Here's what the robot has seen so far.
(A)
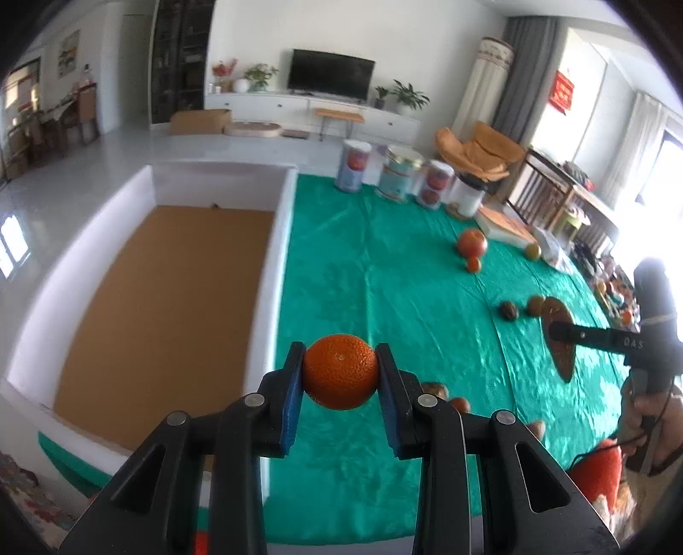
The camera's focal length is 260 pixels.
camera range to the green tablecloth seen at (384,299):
39.9 cm.
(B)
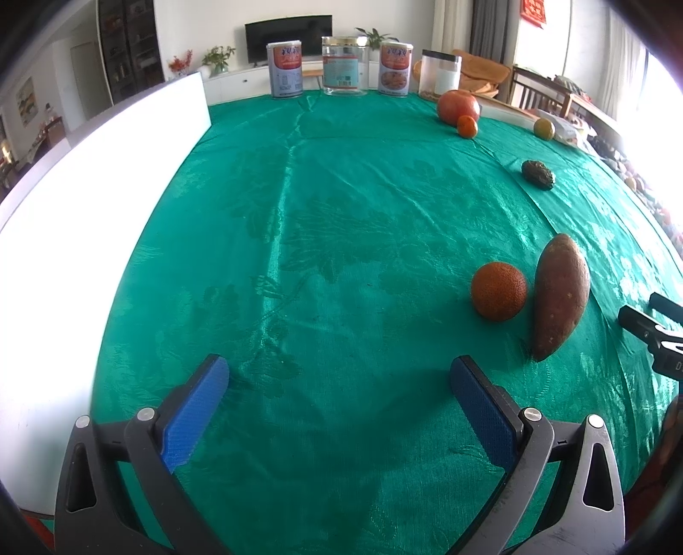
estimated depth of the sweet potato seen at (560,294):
10.3 cm.
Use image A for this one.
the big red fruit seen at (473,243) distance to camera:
49.1 cm.
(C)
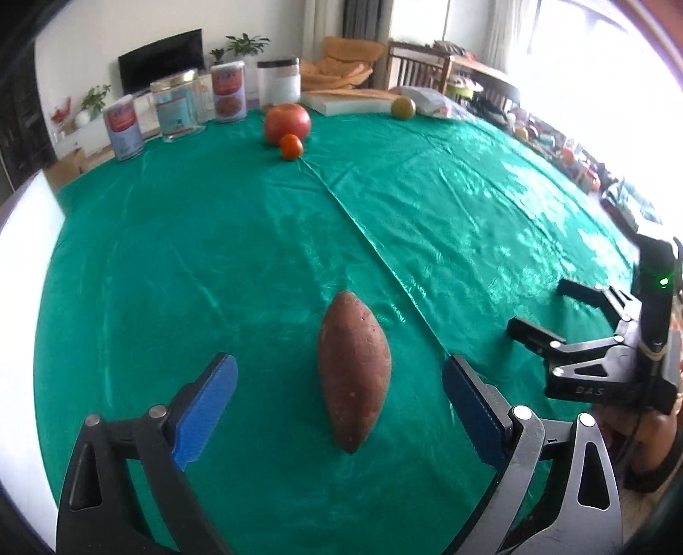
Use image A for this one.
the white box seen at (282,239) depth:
29.3 cm.
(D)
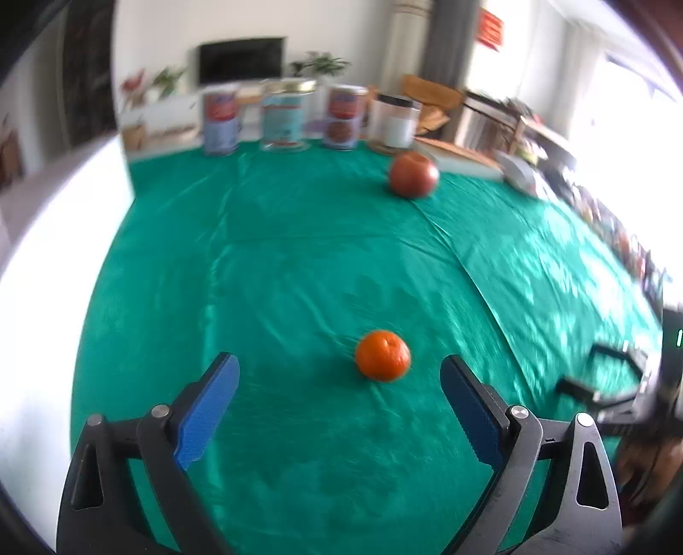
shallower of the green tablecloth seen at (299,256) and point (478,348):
Point (478,348).
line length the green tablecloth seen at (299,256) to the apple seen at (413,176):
18.3 cm.
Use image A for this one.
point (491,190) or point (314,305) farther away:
Point (491,190).
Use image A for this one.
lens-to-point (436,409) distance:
7.0 cm.
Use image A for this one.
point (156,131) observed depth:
219.3 cm.
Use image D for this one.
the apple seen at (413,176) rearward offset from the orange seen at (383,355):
15.3 cm.
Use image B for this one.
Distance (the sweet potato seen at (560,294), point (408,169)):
17.0 cm.
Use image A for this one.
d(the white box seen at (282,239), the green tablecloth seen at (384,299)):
18.7 cm.
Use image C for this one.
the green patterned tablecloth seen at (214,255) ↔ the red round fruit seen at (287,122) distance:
21.0 cm.
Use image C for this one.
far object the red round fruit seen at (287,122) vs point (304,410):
The red round fruit seen at (287,122).
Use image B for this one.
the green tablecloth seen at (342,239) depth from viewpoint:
16.2 cm.
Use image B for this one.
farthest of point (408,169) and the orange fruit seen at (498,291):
Point (408,169).
